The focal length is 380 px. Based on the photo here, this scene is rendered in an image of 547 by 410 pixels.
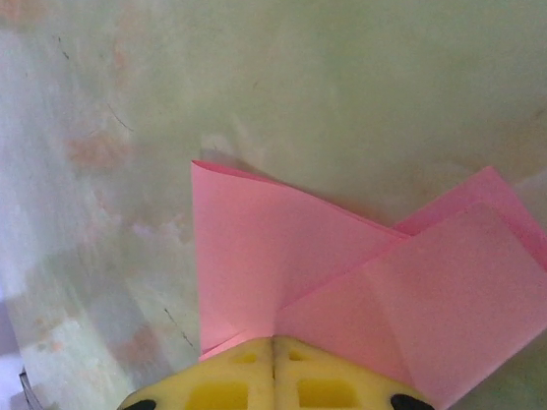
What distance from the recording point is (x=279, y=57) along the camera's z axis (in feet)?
0.245

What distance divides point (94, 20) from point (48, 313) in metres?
0.269

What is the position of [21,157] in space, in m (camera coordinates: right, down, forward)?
(-0.172, -0.032, 0.256)

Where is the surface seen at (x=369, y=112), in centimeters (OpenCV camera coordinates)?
(1.6, -1.5, 6.4)

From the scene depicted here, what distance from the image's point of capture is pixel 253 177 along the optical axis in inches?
3.43

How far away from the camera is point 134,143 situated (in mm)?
128

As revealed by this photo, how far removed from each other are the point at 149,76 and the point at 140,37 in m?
0.011

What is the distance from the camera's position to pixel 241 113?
0.283ft

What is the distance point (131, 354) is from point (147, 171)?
0.103m

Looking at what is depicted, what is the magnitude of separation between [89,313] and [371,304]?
0.198 meters

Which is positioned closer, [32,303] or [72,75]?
[72,75]

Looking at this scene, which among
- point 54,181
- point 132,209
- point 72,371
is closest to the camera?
point 132,209

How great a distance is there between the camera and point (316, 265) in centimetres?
8.0

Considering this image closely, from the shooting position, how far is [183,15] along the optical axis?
0.093 metres

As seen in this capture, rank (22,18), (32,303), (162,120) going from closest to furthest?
1. (162,120)
2. (22,18)
3. (32,303)

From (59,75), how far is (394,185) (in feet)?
0.532

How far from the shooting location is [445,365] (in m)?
0.064

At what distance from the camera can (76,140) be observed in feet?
0.550

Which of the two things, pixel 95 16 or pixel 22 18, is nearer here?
pixel 95 16

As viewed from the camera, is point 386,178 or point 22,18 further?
point 22,18

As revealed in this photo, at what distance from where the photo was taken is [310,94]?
2.81 inches

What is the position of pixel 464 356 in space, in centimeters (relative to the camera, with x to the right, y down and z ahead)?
(3.1, 2.4, 6.2)

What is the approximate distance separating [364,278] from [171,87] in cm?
7.2
